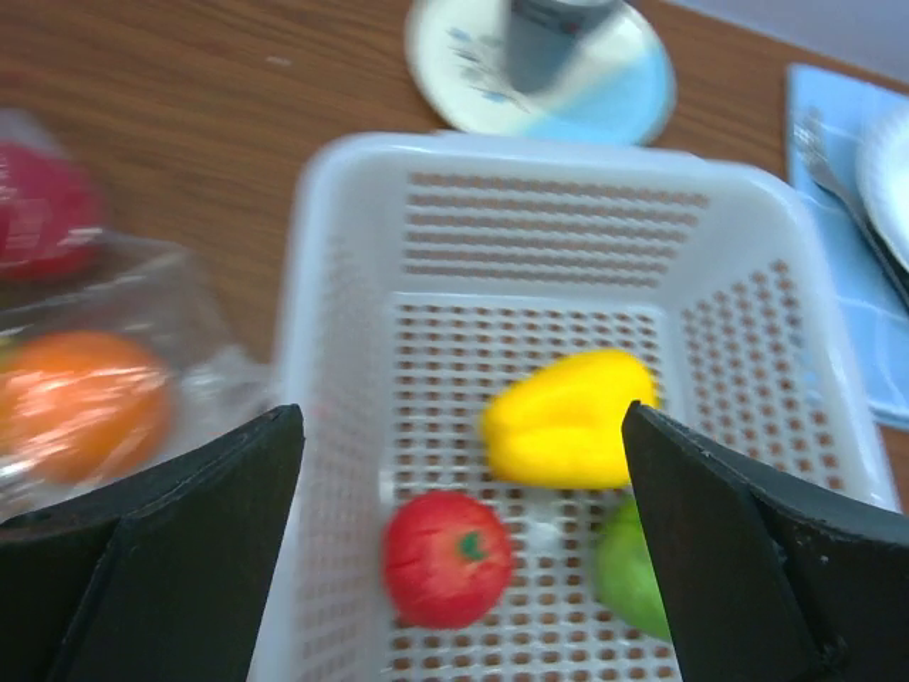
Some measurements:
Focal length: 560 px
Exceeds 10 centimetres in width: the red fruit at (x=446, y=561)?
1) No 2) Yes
1
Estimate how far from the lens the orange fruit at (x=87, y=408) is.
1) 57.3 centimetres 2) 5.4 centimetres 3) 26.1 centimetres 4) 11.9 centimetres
3
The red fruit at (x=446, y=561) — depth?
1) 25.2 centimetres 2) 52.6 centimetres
1
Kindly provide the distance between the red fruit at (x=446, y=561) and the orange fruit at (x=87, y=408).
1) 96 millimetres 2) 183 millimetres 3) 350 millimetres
2
